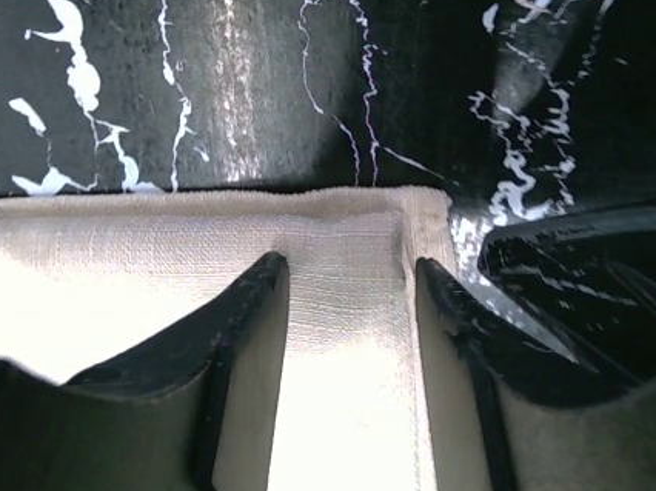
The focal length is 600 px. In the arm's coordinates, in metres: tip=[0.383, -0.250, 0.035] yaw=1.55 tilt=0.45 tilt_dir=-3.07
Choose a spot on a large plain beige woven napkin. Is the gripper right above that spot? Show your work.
Large plain beige woven napkin: pixel (50, 283)
Going straight down, the gripper lands at: (355, 263)
Gap right in the picture ≈ -0.083 m
Gap up in the picture ≈ -0.012 m
Picture right, in the arm's axes = (cos(yaw), sin(yaw)) = (cos(1.55), sin(1.55)) = (0.021, 1.000)
Picture up, in the arm's axes = (-sin(yaw), cos(yaw)) = (-1.000, 0.021)
Move = gap right × picture right + gap up × picture up = -0.083 × (0.021, 1.000) + (-0.012) × (-1.000, 0.021) = (0.010, -0.083) m
New position = tip + move = (0.383, -0.250) + (0.010, -0.083) = (0.393, -0.333) m
Distance to move = √(0.010² + (-0.083)²) = 0.084 m
Lined up (within 0.02 m)? 0.084 ≥ 0.02, so no
